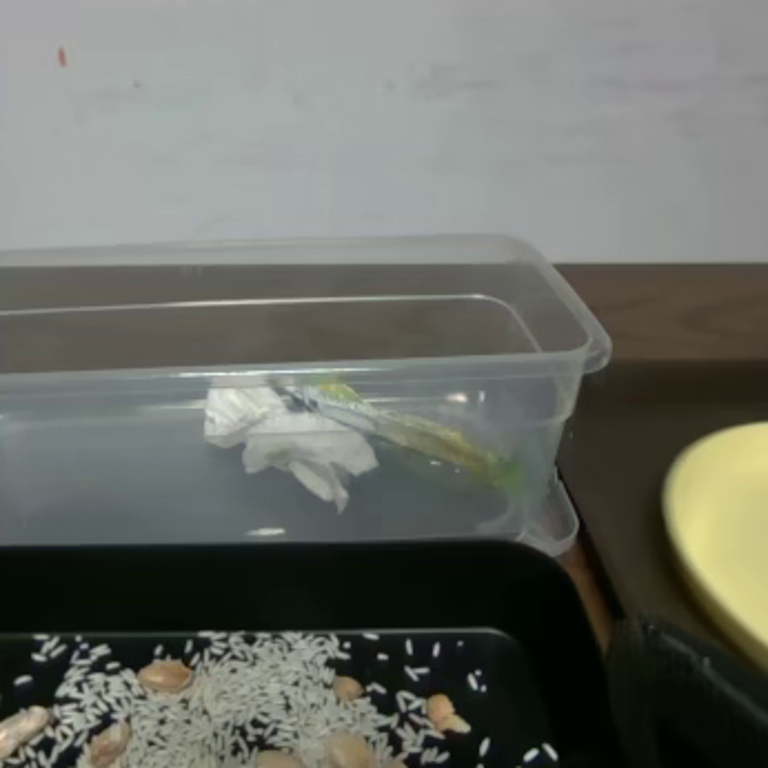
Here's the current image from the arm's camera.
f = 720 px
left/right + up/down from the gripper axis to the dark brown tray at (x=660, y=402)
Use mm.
Right 210 mm, down 112 mm
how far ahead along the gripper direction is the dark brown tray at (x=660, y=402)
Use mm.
304 mm
